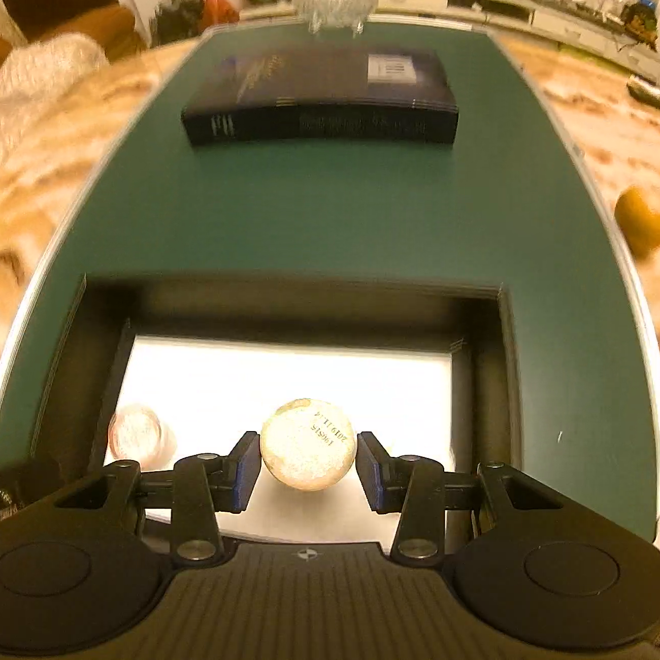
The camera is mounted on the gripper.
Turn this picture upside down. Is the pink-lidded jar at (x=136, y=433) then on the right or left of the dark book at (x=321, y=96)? right
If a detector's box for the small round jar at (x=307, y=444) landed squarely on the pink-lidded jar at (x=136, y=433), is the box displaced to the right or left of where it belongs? left
